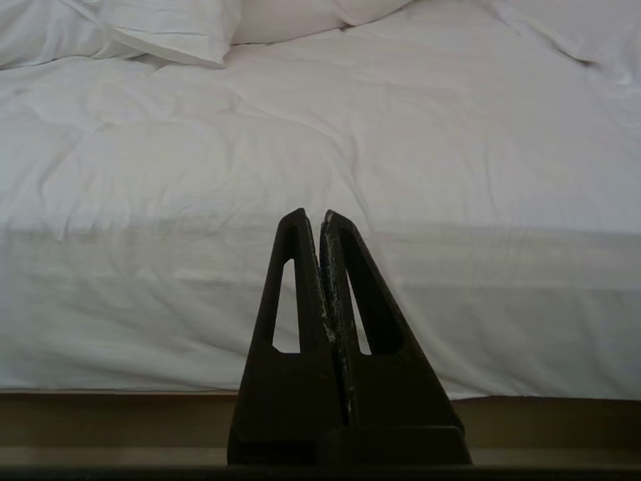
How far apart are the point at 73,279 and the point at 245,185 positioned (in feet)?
0.633

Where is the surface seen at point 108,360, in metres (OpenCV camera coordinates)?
(-0.230, 0.130, 0.447)

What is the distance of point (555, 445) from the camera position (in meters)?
0.730

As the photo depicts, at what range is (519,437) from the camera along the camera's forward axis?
704 mm

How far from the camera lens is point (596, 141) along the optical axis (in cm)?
48.8

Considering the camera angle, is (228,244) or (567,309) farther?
(567,309)

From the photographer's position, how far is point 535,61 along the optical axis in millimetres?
692

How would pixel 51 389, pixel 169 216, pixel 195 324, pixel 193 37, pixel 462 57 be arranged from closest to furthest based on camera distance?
pixel 169 216, pixel 195 324, pixel 51 389, pixel 193 37, pixel 462 57

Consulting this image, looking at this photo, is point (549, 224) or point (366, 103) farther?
point (366, 103)

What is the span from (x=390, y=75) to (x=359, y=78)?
52 mm

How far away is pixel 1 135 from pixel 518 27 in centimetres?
86.1

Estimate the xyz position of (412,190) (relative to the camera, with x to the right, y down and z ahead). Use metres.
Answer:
(0.085, -0.046, 0.412)

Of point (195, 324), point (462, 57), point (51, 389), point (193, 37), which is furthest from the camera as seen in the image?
point (462, 57)

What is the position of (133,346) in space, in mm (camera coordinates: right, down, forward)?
(-199, 112, 442)

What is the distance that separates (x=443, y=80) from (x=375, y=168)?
27.0 centimetres

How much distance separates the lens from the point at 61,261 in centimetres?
39.6

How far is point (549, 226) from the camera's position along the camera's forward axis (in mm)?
412

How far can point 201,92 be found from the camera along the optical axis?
56.4 cm

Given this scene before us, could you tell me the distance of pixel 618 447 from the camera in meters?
0.745

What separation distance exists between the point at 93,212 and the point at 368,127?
0.976ft

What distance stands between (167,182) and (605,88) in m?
0.569

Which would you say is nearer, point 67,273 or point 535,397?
point 67,273

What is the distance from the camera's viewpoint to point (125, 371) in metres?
0.457
